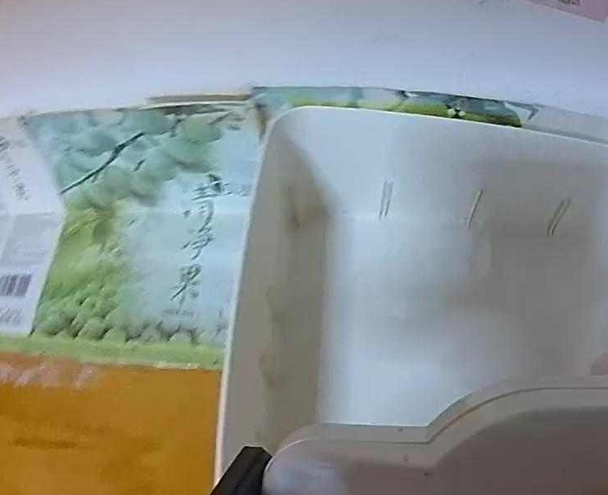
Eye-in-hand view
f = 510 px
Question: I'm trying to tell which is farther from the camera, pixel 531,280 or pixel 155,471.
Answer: pixel 531,280

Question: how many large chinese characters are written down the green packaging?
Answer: three

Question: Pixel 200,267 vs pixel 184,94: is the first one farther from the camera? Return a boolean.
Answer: true

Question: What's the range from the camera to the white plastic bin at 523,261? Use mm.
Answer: approximately 309 millimetres

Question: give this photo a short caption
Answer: empty white bin beside fruit-printed packaging

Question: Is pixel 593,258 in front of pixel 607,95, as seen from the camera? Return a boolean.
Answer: false

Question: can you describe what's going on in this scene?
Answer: an empty white plastic container with rounded corners takes up much of the right side. to its left is a flattened-looking piece of green packaging printed with fruit and chinese characters, next to an orange-brown surface. part of a white gripper with a black tip shows at the bottom.

